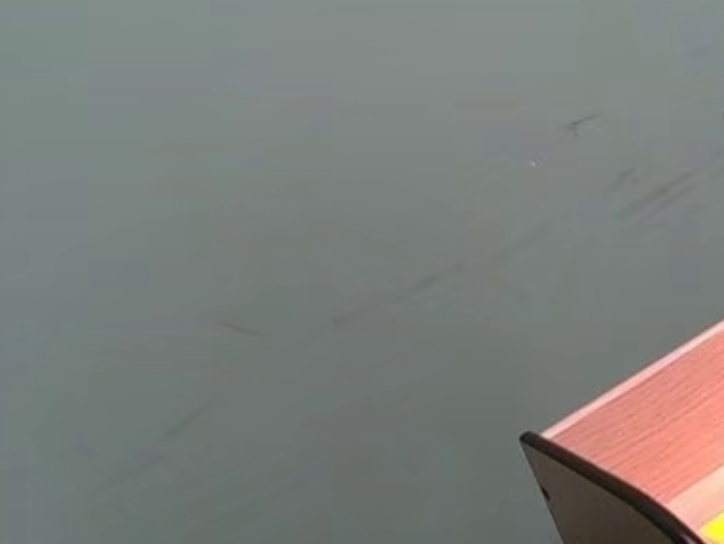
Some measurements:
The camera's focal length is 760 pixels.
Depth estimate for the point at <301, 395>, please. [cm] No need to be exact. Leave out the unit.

39

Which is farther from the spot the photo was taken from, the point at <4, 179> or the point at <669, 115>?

point at <669, 115>

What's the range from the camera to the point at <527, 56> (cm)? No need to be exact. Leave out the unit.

38

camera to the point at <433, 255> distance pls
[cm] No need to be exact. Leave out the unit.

39

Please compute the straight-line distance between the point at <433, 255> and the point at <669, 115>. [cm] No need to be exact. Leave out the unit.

16

